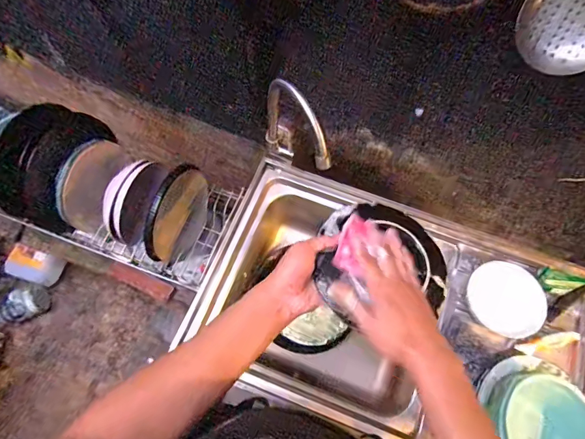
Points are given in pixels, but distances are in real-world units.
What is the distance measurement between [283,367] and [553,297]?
1.960ft

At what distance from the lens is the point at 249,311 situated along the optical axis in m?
0.474

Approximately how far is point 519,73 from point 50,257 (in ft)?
5.155

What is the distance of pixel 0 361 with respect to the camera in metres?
1.381

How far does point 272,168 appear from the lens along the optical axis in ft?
2.962

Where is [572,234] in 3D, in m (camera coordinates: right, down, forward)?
(0.574, 0.030, 0.800)

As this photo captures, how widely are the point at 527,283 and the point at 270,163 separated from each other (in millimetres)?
589

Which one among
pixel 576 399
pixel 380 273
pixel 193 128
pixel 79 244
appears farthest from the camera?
pixel 193 128

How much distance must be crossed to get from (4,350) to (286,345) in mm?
1139

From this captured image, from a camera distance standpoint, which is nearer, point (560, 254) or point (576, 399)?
point (576, 399)

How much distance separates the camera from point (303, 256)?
0.506 metres

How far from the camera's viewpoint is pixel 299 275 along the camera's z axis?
50.2 centimetres

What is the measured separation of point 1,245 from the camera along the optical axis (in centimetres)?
138.0

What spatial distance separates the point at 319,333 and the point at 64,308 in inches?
42.71

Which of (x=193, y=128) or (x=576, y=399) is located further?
(x=193, y=128)

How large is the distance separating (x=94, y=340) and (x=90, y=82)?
3.029 ft

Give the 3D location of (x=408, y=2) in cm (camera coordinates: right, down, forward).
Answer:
(22.8, -42.8, 76.8)

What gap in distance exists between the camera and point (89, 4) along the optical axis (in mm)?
902

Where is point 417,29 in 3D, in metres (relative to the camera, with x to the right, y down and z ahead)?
(0.252, -0.383, 0.786)

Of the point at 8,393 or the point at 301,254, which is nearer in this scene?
the point at 301,254

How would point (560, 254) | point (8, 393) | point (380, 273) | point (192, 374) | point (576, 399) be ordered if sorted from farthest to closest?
point (8, 393) → point (560, 254) → point (576, 399) → point (380, 273) → point (192, 374)

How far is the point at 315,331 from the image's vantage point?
3.094ft

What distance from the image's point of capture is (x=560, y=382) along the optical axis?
0.652 m
